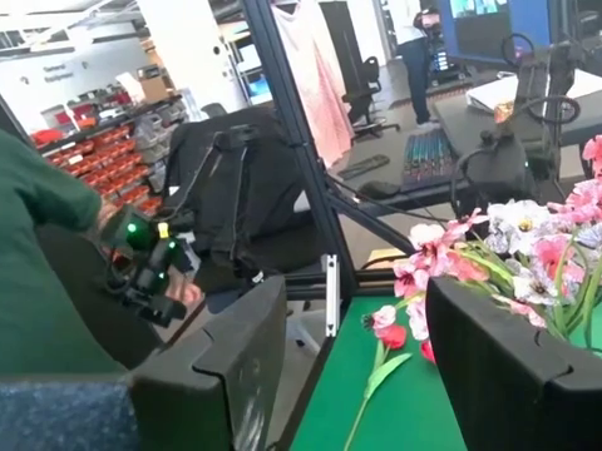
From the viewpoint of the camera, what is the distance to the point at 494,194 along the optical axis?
0.44 metres

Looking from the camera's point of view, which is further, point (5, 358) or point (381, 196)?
point (381, 196)

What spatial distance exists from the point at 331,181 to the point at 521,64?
34.9 cm

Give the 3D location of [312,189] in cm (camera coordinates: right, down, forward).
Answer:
(2.2, -6.4, 72.4)

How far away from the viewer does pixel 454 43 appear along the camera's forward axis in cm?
126.7

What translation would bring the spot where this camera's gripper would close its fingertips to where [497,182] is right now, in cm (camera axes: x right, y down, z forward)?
(19.8, -6.7, 32.1)

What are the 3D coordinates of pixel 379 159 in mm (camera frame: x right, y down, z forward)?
(254, -212, 1299)

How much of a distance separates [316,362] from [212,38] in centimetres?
415.3

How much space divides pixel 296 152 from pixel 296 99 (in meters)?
0.09

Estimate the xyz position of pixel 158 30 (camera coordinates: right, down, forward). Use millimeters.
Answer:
(-1413, -1941, 4088)

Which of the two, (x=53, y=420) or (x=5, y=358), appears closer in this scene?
(x=53, y=420)

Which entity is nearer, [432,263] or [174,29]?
[432,263]

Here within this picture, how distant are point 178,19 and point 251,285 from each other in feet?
13.02

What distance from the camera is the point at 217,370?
64 mm

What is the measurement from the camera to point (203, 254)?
74.54 inches

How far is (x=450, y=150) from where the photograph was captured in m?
1.08

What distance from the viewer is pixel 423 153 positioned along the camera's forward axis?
1.20 meters

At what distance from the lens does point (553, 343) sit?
0.217 ft

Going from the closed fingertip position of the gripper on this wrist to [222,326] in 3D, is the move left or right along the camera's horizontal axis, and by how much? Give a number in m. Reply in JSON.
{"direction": "left", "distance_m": 0.030}

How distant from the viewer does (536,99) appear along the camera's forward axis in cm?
55.4

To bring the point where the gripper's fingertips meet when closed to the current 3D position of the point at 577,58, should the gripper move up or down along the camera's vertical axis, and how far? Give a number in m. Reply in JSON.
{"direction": "up", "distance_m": 0.275}

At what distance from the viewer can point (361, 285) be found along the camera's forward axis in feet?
2.75

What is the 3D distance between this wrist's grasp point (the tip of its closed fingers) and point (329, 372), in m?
0.60

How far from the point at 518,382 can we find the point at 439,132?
135.7 centimetres

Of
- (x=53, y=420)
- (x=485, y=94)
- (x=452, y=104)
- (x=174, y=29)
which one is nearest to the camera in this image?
(x=53, y=420)

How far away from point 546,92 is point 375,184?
0.57m

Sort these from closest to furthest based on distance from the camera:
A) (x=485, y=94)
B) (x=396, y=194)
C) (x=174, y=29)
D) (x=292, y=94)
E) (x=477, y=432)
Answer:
(x=477, y=432), (x=292, y=94), (x=396, y=194), (x=485, y=94), (x=174, y=29)
